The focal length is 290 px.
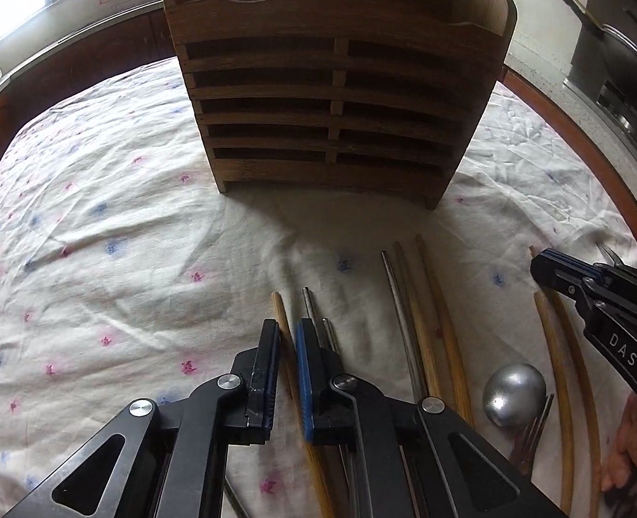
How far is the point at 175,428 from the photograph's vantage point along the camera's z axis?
61 millimetres

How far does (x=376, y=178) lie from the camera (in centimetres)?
15.8

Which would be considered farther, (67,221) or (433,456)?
(67,221)

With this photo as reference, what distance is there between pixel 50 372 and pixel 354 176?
20.6cm

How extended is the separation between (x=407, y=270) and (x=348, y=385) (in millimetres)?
82

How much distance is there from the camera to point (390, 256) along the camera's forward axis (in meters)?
0.15

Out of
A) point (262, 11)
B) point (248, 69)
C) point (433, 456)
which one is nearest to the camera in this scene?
point (433, 456)

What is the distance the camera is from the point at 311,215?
0.16 metres

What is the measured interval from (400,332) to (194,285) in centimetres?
10.3

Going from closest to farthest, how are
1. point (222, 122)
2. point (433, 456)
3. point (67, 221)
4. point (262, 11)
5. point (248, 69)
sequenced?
point (433, 456) < point (262, 11) < point (248, 69) < point (222, 122) < point (67, 221)

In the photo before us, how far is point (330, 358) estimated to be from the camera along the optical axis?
0.320 ft

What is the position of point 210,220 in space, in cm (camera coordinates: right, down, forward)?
(-6.0, -2.2, 15.4)

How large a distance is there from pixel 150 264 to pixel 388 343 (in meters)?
0.13

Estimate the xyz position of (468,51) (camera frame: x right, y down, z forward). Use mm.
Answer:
(67, -86, 86)

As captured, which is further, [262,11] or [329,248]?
[329,248]

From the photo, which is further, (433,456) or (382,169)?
(382,169)

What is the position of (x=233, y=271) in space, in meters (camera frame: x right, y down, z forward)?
(-0.042, 0.006, 0.138)

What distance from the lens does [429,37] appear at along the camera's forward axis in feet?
0.28

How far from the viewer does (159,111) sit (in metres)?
0.22

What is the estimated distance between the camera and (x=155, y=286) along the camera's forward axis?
0.13 meters

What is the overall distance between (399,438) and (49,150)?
1.239 feet

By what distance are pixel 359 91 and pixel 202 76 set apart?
0.231 ft

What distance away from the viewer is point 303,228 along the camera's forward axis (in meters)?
0.15
